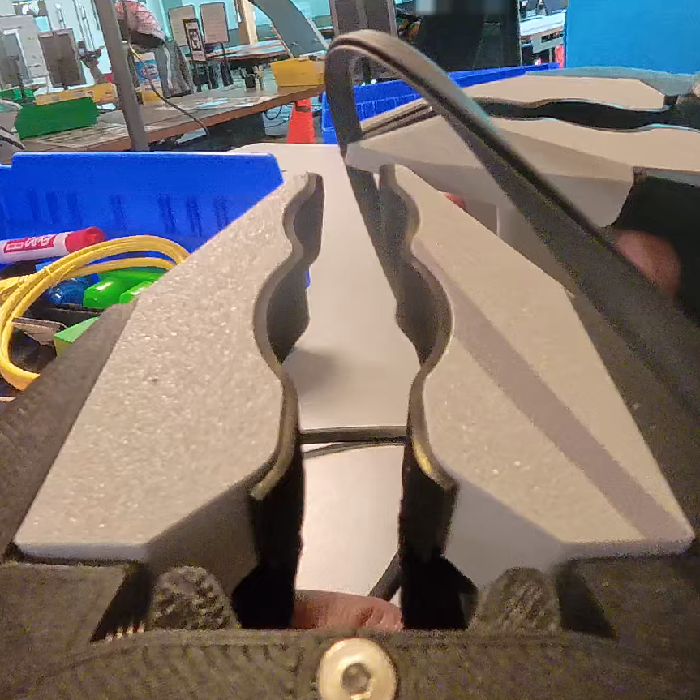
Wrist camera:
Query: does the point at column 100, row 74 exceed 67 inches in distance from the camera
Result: Yes.
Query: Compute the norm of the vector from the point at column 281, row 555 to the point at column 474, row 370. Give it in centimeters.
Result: Looks like 15.5 centimeters.
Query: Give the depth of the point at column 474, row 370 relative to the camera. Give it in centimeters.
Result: Around 8.4 centimeters.
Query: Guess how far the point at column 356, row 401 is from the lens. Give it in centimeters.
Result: The camera is 31.3 centimeters from the point at column 356, row 401.
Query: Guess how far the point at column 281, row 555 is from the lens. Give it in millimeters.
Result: About 222 millimeters from the camera.
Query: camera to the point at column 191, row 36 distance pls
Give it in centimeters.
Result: Somewhere near 432.3 centimeters.
